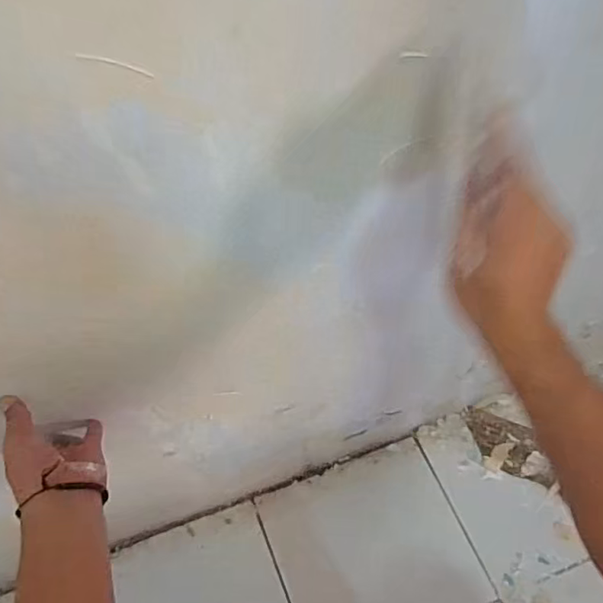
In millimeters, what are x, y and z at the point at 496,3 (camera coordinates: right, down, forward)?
(125, -183, 401)

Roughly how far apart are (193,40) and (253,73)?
40mm

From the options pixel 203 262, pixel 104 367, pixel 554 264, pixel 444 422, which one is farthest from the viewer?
pixel 444 422

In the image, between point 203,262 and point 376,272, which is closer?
point 203,262

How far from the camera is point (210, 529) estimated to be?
0.814 meters

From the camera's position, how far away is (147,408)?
0.599m

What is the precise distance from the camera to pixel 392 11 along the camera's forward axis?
38.6 cm

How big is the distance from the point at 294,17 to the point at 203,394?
0.375 meters

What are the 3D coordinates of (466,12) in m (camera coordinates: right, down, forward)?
(0.106, -0.177, 0.402)

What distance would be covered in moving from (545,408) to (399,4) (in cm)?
27.0

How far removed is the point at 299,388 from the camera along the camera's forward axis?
0.678 meters

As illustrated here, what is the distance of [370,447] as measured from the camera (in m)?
0.883

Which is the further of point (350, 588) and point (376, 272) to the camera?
point (350, 588)

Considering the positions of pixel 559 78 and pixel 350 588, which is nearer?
pixel 559 78

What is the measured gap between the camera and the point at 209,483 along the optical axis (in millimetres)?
778

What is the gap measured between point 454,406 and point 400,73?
2.014ft

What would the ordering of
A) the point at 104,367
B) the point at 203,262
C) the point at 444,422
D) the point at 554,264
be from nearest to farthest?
1. the point at 554,264
2. the point at 203,262
3. the point at 104,367
4. the point at 444,422

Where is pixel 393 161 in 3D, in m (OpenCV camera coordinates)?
(0.073, -0.103, 0.472)

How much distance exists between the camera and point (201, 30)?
356mm

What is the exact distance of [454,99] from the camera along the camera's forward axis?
44.7 centimetres

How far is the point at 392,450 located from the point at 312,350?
343 mm

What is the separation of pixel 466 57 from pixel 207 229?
216 millimetres

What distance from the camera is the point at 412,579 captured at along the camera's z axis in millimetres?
740
